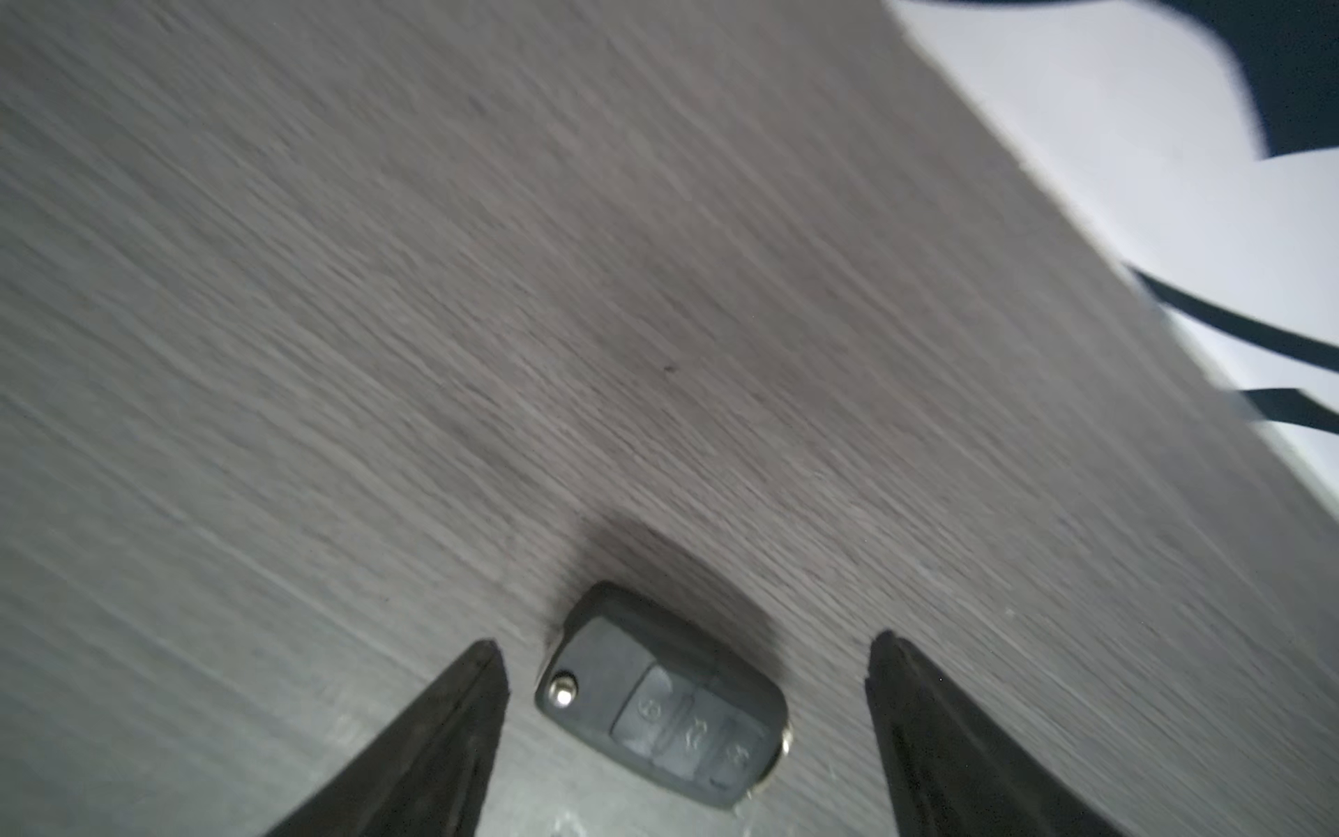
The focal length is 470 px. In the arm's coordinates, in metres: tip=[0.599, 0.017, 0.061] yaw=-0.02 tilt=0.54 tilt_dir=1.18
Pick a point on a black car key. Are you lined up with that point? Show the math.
Black car key: at (644, 687)
Where the gripper would land: (664, 632)
Gap right in the image ≈ -0.006 m
Gap up in the image ≈ -0.011 m
Image right, in the arm's axes = (cos(yaw), sin(yaw)) = (cos(-0.02), sin(-0.02)) = (1.000, -0.020)
Image up, in the arm's axes = (-sin(yaw), cos(yaw)) = (0.020, 1.000)
Move = gap right * image right + gap up * image up = -0.006 * (1.000, -0.020) + (-0.011) * (0.020, 1.000) = (-0.006, -0.011) m
New position = tip + move = (0.599, 0.017) + (-0.006, -0.011) = (0.593, 0.006) m
Length of the move = sqrt((-0.006)^2 + (-0.011)^2) = 0.013 m
Lined up (within 0.02 m)? 0.013 < 0.02, so yes
